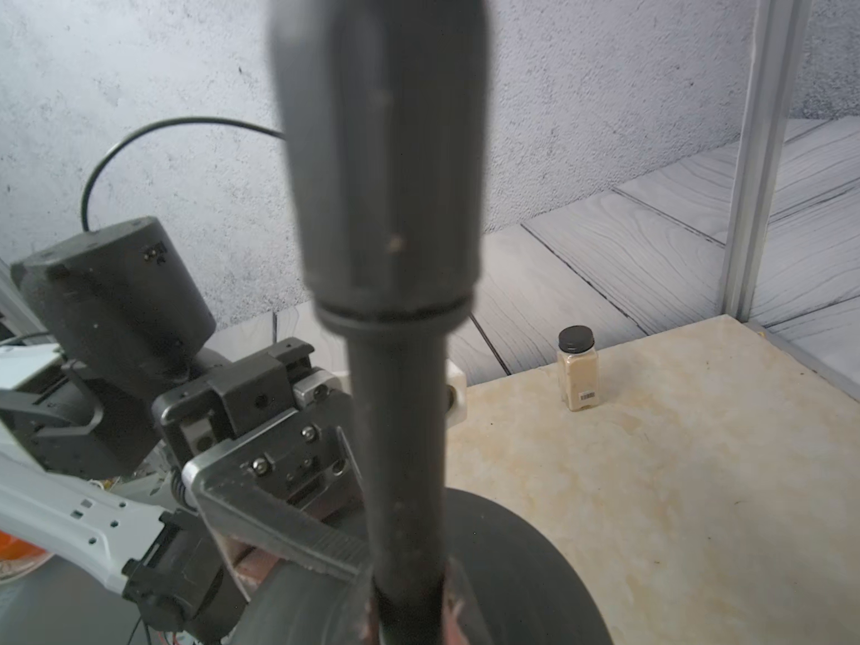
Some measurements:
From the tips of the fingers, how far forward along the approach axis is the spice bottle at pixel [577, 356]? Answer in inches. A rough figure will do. about 15 inches
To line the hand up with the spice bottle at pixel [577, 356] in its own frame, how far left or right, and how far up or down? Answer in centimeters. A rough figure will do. right by 21 centimeters / down by 13 centimeters
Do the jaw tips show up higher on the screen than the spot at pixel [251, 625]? yes
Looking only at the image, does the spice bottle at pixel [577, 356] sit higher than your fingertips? yes
